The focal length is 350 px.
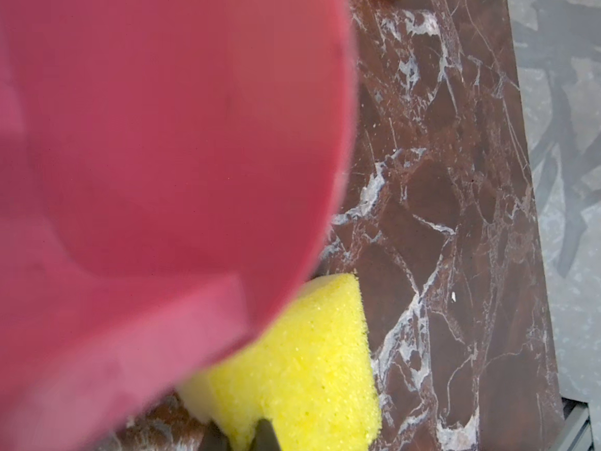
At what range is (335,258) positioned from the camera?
199 millimetres

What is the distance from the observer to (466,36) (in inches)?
13.61

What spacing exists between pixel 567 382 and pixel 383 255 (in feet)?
1.358

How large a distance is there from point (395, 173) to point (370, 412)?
14.7 centimetres

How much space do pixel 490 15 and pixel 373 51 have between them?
0.218m

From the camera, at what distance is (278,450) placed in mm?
79

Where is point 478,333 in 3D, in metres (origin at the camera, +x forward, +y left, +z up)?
(0.309, -0.140, -0.083)

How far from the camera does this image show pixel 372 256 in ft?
0.731

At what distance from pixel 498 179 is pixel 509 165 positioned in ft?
0.105

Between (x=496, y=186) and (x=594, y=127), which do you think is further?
(x=594, y=127)

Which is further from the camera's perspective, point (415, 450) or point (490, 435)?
point (490, 435)

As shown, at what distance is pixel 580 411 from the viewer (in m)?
0.471

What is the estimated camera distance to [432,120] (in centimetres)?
29.0

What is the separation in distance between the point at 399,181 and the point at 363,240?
0.055m

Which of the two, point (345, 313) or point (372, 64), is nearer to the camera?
point (345, 313)

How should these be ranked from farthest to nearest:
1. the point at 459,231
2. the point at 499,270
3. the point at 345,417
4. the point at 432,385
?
the point at 499,270 > the point at 459,231 > the point at 432,385 > the point at 345,417

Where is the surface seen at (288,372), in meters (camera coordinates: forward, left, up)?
(0.110, 0.004, -0.044)

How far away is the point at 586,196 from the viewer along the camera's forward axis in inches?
18.27

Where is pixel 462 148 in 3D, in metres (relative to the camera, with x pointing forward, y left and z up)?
(0.320, -0.130, 0.059)

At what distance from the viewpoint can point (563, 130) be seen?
1.551ft

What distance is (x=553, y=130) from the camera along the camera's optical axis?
0.478 m

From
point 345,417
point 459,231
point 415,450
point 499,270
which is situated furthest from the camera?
point 499,270

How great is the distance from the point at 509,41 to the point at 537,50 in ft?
0.287
